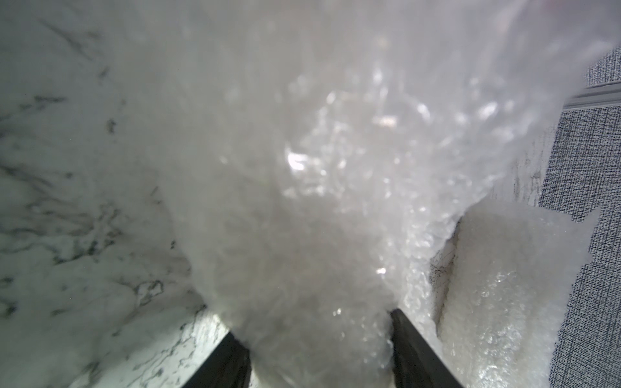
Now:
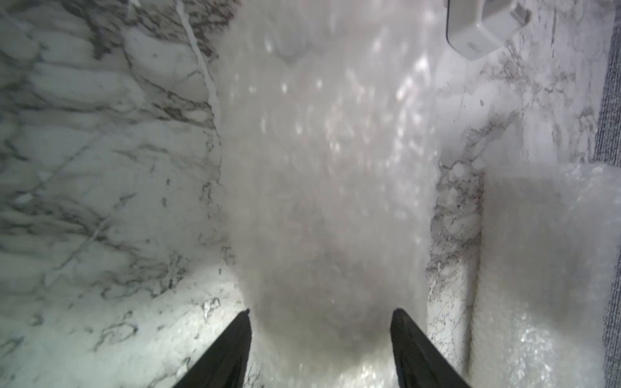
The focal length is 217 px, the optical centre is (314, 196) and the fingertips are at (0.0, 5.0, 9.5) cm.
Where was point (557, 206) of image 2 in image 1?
[528, 246]
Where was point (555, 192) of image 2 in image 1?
[527, 233]
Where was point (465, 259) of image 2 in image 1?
[436, 286]
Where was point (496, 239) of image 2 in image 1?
[469, 267]
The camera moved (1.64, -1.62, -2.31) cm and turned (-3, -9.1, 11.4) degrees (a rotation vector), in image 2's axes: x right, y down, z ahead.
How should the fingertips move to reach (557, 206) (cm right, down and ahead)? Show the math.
Same point in image 1: (528, 246)
Lens distortion: small
With the camera's turn undone = (528, 246) rotated by (3, 9.1, -11.4) degrees = (614, 188)
Disparity in x = 614 − 557 = 57 px
Pixels from centre = 614 − 314 = 300 px
Depth = (focal length × move right − pixels from centre × move ahead) / disparity = (217 × 1.64 − 300 × (-2.31)) / 57 = (355.88 − (-693)) / 57 = 1048.88 / 57 = 18.4 cm
Right of the camera ≈ 20.7 cm
Down from the camera ≈ 0.7 cm
From the fingertips = (right, down, depth) − fingertips = (20.7, 0.7, 18.4) − (0.0, 5.0, 9.5) = (20.7, -4.3, 8.9) cm
Between the fingers? no
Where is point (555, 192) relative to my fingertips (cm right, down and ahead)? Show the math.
Same point in image 1: (527, 233)
Lens distortion: small
With the camera's turn undone = (527, 233) rotated by (3, 9.1, -11.4) degrees = (610, 173)
Disparity in x = 610 − 555 = 55 px
Pixels from centre = 610 − 314 = 296 px
Depth = (focal length × move right − pixels from centre × move ahead) / disparity = (217 × 1.64 − 296 × (-2.31)) / 55 = (355.88 − (-683.76)) / 55 = 1039.64 / 55 = 18.9 cm
Right of the camera = (x − centre x) × depth / focal length = (555 − 314) × 18.9 / 217 = 21.0 cm
Down from the camera = (y − centre y) × depth / focal length = (192 − 196) × 18.9 / 217 = -0.3 cm
From the fingertips = (right, down, depth) − fingertips = (21.0, -0.3, 18.9) − (0.0, 5.0, 9.5) = (21.0, -5.3, 9.4) cm
Between the fingers? no
